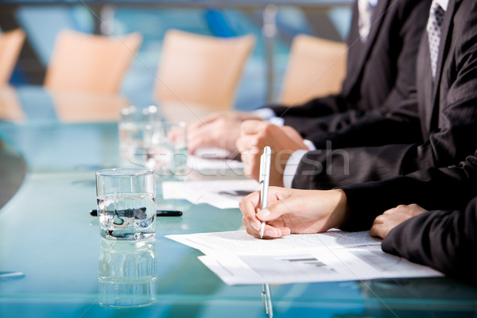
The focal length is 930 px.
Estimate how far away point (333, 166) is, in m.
1.543
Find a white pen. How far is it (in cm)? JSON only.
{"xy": [264, 181], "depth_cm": 130.5}
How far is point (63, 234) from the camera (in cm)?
132.0
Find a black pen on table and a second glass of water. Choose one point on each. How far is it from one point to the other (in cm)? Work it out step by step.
Black pen on table: at (157, 213), depth ≈ 141.7 cm
Second glass of water: at (126, 203), depth ≈ 128.7 cm
Difference in the image plane ≈ 3.8 cm
Depth difference = 141.7 − 128.7 = 13.0 cm
Straight-line distance = √(difference in the image plane² + depth difference²) = √(3.8² + 13.0²) = 13.5 cm
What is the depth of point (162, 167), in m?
1.754
